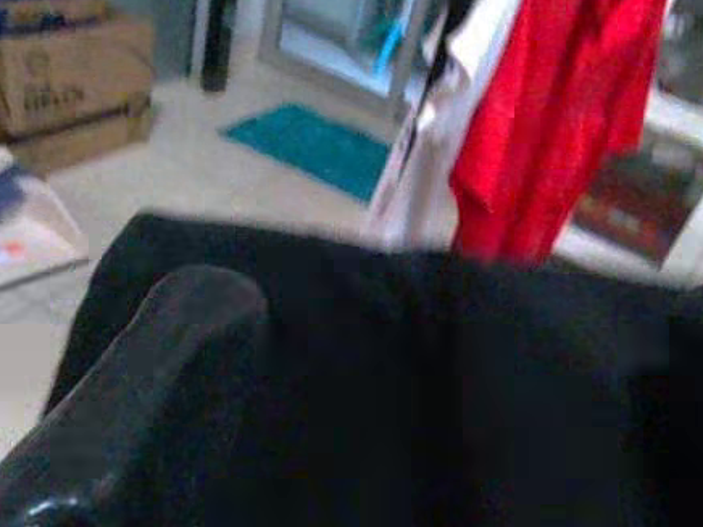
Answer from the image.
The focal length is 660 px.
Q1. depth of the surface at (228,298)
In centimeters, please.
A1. It's 8.8 cm away.

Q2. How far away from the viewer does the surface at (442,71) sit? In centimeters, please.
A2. The surface at (442,71) sits about 58.8 cm away.

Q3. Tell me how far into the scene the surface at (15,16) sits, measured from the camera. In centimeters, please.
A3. Close to 110.6 cm.

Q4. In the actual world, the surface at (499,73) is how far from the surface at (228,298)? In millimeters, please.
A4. That's roughly 545 mm.

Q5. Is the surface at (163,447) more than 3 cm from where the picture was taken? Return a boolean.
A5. True

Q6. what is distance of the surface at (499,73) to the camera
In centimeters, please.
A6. 58.1 cm from the camera.

